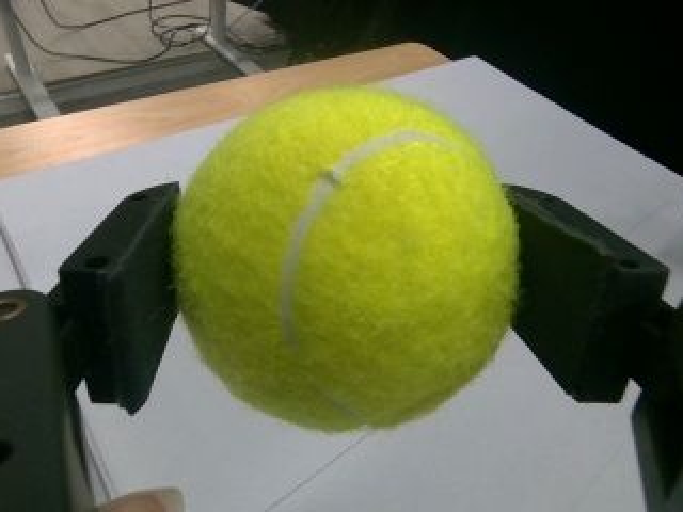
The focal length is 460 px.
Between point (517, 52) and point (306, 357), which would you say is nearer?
point (306, 357)

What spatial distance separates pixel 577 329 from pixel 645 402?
15 millimetres

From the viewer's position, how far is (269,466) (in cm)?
23.2

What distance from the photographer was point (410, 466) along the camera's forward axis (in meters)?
0.249

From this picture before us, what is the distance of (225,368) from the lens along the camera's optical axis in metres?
0.088

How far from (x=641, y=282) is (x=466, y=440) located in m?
0.213

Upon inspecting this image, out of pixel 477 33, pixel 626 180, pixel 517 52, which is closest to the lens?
pixel 626 180

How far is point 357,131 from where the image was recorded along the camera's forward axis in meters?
0.082

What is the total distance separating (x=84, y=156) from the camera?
39.5cm

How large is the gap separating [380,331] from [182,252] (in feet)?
0.137

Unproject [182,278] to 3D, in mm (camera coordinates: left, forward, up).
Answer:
(32, 90, -4)

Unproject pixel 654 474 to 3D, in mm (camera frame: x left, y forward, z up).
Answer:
(-47, 73, -33)

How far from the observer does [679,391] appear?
7.3cm

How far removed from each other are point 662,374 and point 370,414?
0.048 m

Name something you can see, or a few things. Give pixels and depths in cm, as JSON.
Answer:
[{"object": "yellow-green tennis ball", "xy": [344, 257], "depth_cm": 7.6}]

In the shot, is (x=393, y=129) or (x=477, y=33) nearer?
(x=393, y=129)

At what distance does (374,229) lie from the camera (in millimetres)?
76

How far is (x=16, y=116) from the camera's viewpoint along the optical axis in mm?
1449
